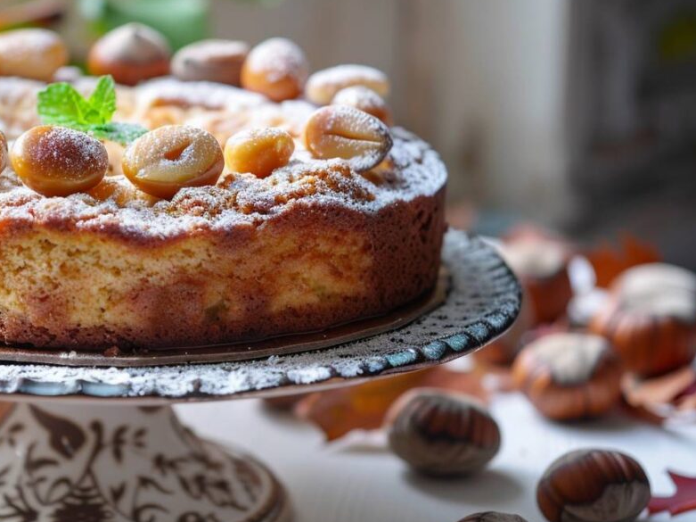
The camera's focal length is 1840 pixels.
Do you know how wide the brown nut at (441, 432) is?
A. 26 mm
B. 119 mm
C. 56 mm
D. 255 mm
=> A
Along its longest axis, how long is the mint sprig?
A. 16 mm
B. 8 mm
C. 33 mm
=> C
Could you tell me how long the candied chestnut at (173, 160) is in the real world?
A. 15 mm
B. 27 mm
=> B
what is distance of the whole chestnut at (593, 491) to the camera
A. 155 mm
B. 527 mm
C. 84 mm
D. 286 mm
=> B
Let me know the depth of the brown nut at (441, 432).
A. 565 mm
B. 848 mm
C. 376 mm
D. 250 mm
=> A
